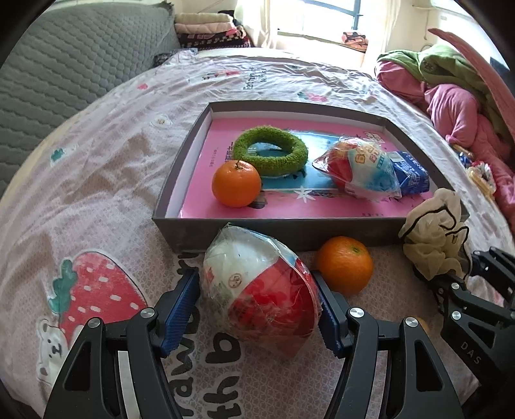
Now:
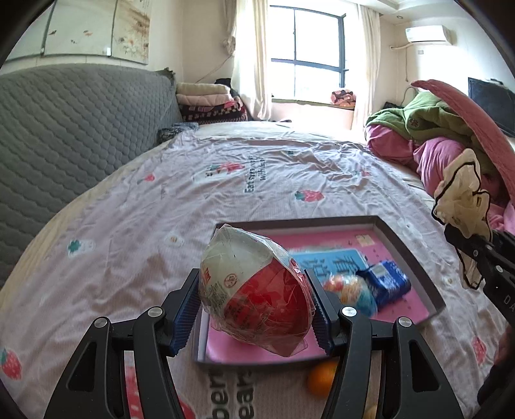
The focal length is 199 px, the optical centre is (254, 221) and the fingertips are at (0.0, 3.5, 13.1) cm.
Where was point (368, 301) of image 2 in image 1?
[390, 169]
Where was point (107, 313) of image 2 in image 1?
[76, 200]
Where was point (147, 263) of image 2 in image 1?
[128, 144]
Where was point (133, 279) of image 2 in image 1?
[109, 160]
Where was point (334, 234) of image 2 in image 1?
[340, 126]
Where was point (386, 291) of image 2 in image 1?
[406, 175]
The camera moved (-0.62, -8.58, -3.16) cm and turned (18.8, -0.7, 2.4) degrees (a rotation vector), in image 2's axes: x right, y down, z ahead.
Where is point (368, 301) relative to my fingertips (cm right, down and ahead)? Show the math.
Match in image 1: (390, 169)
Lens distortion: too large to triangulate
Estimated depth ≈ 16.9 cm
Right of the camera ≈ 11.8 cm
Down from the camera ≈ 8.3 cm
From the fingertips = (right, down, depth) - fingertips = (11.8, 8.3, 16.9) - (0.0, 3.5, 13.1) = (11.8, 4.8, 3.8) cm
Between the fingers? no
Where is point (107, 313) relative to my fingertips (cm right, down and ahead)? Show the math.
Match in image 1: (76, 200)
Lens distortion: too large to triangulate
Estimated depth ≈ 19.4 cm
Right of the camera ≈ -19.9 cm
Down from the camera ≈ 12.5 cm
From the fingertips = (right, down, depth) - fingertips = (-19.9, 12.5, 19.4) - (0.0, 3.5, 13.1) = (-19.9, 9.0, 6.3) cm
Between the fingers? no
